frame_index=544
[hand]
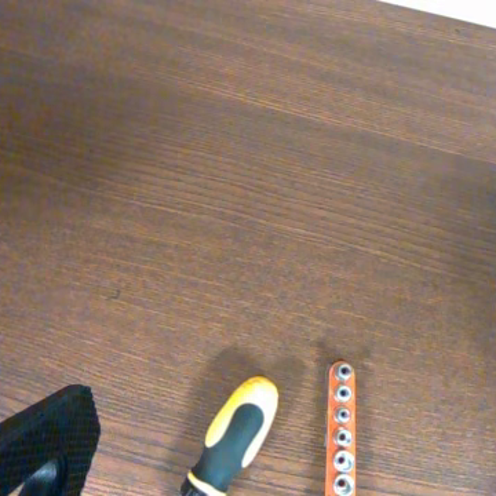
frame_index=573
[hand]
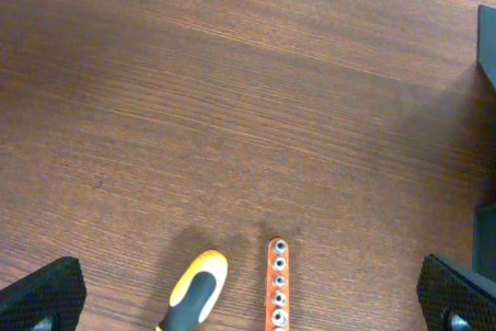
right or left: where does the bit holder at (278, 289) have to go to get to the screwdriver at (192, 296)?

Left.

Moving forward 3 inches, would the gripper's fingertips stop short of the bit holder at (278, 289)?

Yes.

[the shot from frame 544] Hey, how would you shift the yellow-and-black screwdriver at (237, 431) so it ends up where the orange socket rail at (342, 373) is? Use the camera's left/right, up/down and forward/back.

Right by 2.3 inches, up by 1.0 inches, forward by 1.1 inches.

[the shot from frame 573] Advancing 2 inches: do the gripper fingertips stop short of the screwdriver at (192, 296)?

Yes.

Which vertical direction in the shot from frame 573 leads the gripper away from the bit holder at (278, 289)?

Up.

